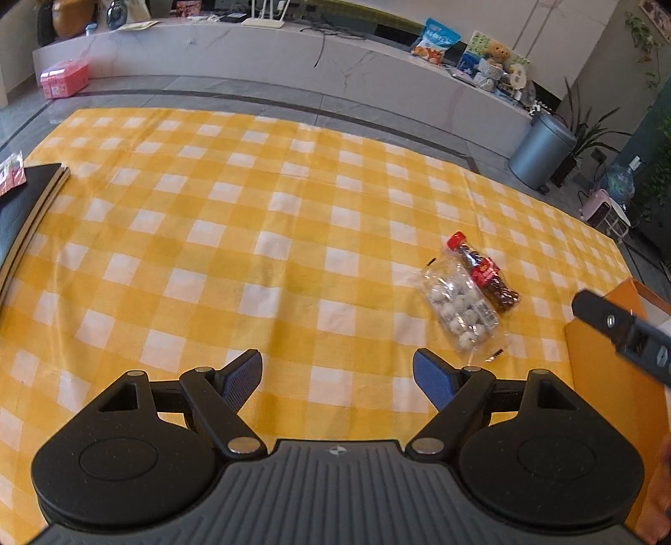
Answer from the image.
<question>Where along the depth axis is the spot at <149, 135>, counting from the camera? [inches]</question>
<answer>12.4 in</answer>
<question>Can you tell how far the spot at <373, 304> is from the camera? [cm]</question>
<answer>26.1 cm</answer>
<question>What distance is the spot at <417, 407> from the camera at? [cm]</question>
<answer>21.9 cm</answer>
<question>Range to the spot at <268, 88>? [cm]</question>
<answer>126.4 cm</answer>
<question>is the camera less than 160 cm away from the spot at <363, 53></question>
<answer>Yes</answer>
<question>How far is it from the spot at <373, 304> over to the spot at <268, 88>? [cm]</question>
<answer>141.9 cm</answer>
